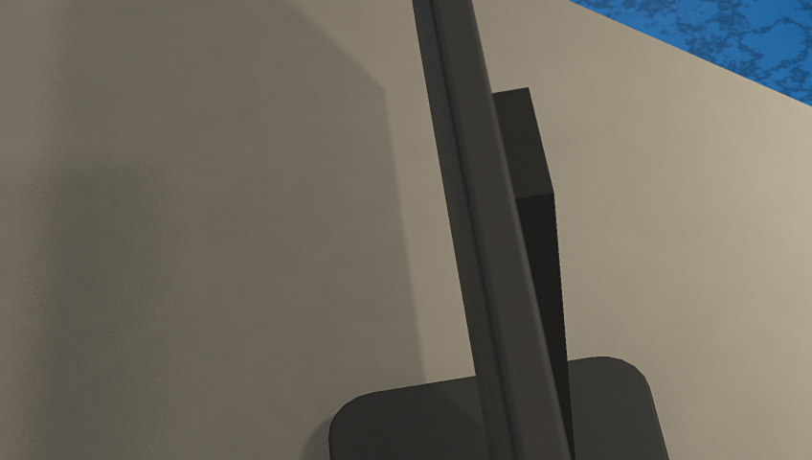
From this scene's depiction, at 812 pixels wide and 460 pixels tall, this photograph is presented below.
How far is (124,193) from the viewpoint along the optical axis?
95.5cm

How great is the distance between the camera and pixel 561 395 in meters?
0.604

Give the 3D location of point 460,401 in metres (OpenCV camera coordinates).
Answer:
(0.028, 0.090, 0.801)

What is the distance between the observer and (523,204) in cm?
52.3

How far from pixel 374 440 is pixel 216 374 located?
0.109 meters

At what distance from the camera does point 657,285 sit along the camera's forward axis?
0.850m

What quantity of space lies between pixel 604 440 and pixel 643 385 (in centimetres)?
4.0

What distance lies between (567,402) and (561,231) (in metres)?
0.288

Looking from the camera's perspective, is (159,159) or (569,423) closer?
(569,423)

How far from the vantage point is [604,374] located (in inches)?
31.53

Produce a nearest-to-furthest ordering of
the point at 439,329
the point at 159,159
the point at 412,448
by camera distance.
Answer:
the point at 412,448, the point at 439,329, the point at 159,159

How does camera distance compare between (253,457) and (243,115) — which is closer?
(253,457)

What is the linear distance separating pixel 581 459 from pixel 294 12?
0.427 metres

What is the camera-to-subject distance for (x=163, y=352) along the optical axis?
0.863 m

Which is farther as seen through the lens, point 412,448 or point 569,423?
point 412,448

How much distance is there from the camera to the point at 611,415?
0.783 metres

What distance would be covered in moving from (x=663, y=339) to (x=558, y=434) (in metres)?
0.596

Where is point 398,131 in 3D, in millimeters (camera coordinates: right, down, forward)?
(-5, -62, 962)

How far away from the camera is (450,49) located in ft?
1.005

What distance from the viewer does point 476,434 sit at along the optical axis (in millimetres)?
785

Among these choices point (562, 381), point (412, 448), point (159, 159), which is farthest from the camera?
point (159, 159)

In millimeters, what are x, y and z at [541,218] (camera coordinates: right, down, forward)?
(47, -4, 529)

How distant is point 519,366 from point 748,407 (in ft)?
1.852
